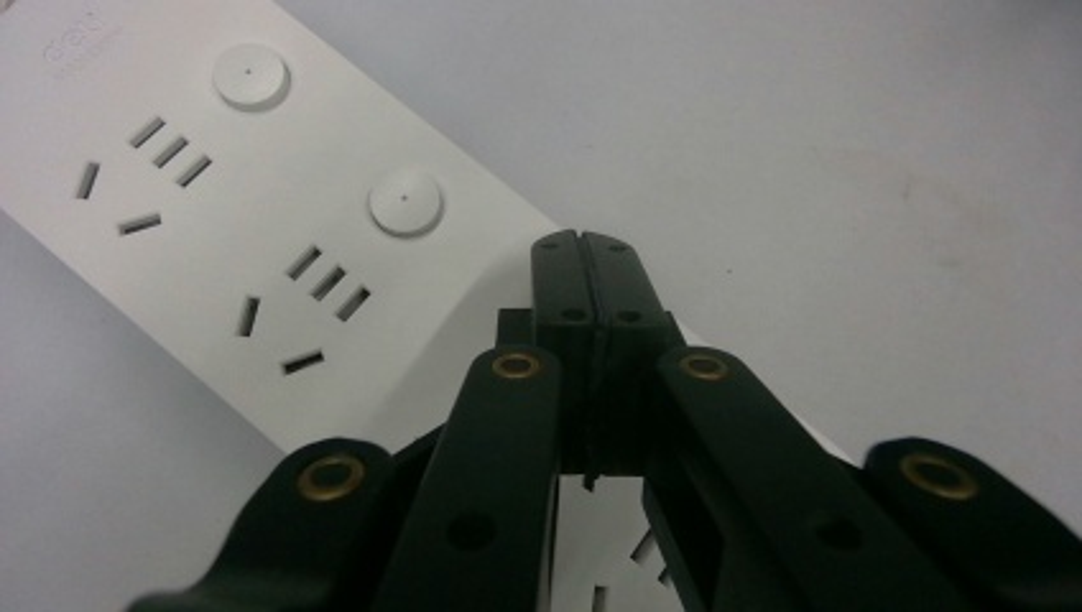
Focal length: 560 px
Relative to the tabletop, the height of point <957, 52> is 0 centimeters.
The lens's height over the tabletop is 14 centimeters.
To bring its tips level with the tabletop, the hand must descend 3 centimeters.
